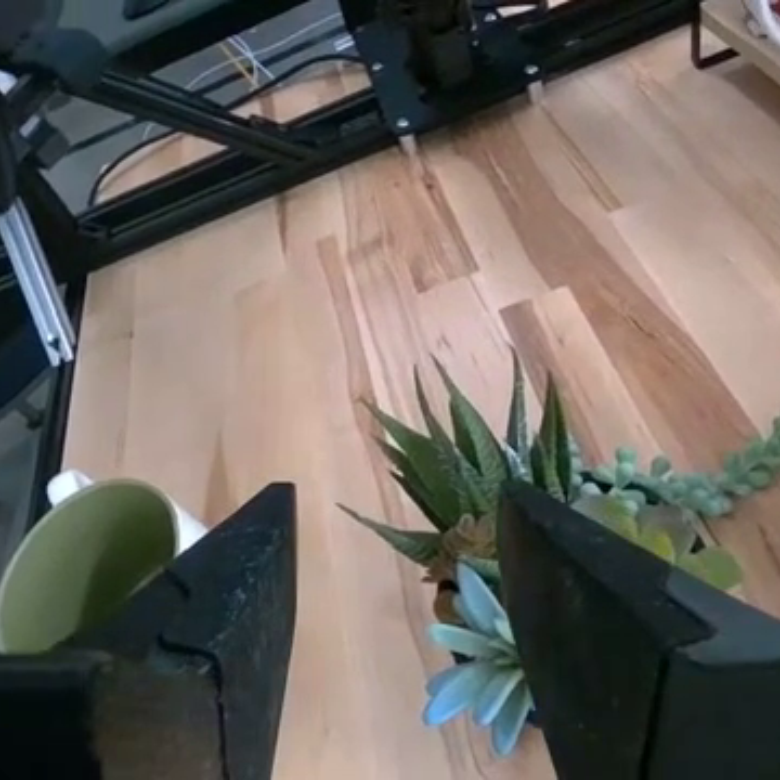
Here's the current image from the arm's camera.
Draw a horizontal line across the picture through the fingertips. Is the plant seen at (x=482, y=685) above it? no
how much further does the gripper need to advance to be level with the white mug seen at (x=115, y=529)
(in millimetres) 207mm
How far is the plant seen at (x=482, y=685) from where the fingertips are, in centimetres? 14.3cm
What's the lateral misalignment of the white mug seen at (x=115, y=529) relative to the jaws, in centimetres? 12.1cm left
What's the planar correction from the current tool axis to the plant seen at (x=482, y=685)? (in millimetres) 36mm right / 111mm down
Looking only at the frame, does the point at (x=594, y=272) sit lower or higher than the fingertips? higher
